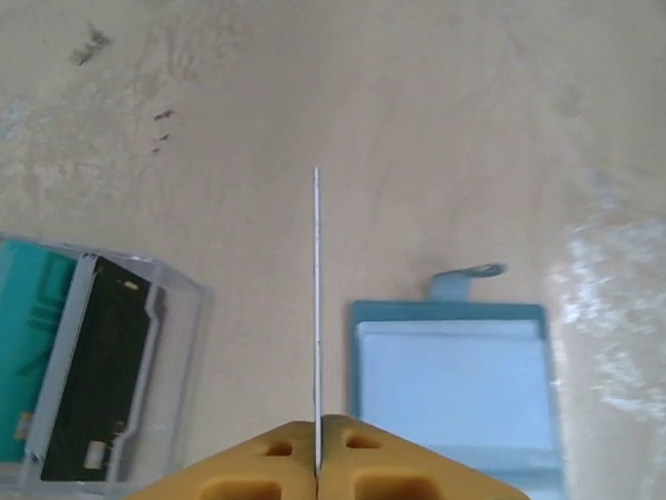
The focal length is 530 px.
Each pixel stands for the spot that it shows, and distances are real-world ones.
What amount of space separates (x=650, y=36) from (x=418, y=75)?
0.547 feet

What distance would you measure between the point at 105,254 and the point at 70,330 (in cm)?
3.8

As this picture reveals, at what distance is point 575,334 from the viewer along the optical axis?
28.9 centimetres

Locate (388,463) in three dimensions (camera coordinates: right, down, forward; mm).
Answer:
(8, 29, 72)

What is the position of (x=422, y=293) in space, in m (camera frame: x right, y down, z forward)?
(0.049, 0.024, 0.292)

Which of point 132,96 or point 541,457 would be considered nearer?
point 541,457

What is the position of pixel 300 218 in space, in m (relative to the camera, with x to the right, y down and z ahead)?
(-0.019, -0.018, 0.303)

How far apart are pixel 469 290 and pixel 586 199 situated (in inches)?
3.79

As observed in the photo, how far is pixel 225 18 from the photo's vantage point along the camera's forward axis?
35.2 centimetres

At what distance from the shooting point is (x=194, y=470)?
72 millimetres

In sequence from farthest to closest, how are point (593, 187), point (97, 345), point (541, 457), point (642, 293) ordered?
point (593, 187) → point (642, 293) → point (541, 457) → point (97, 345)

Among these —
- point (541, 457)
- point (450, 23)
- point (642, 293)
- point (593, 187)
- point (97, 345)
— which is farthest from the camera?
point (450, 23)

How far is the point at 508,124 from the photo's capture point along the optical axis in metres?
0.335

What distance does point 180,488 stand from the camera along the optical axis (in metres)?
0.067

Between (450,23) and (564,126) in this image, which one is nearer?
(564,126)

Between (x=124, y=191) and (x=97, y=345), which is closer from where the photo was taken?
(x=97, y=345)

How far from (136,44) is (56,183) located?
10.8 centimetres

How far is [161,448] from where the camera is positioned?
0.837 ft

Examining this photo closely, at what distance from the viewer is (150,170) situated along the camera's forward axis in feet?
1.011

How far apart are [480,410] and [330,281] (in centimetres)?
10.0

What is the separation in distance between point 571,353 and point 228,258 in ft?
0.627

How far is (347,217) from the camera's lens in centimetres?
30.5

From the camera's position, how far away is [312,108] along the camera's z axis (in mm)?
330
